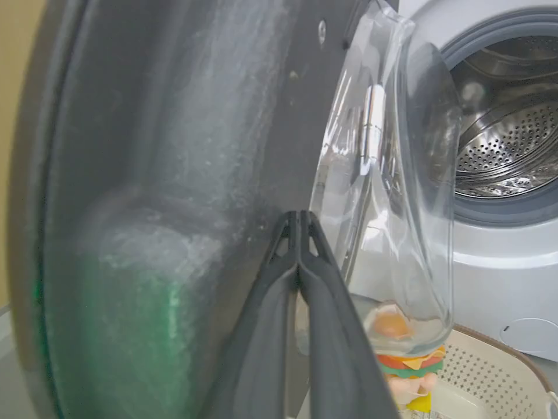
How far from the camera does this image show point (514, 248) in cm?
48.2

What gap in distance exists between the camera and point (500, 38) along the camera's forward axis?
34.8cm

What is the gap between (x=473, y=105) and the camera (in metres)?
0.692

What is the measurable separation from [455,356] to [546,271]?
23.2 cm

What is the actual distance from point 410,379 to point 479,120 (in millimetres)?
653

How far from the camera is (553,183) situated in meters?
0.435

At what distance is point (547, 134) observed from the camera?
1.986 ft

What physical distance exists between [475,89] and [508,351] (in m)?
0.611

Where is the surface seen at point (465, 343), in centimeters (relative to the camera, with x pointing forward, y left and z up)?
(49.9, -34.8, -25.2)

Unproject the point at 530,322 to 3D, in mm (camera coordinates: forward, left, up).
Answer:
(526, -514, -233)

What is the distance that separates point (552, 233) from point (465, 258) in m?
0.150

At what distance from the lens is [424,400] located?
48.6 centimetres

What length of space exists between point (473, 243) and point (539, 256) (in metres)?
0.113

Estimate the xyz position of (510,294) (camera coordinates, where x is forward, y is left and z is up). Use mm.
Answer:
(514, -454, -168)

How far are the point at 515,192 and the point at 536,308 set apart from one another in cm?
24.0

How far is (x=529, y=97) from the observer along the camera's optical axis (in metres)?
0.606

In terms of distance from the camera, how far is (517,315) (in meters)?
0.530

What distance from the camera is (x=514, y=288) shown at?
1.650 feet
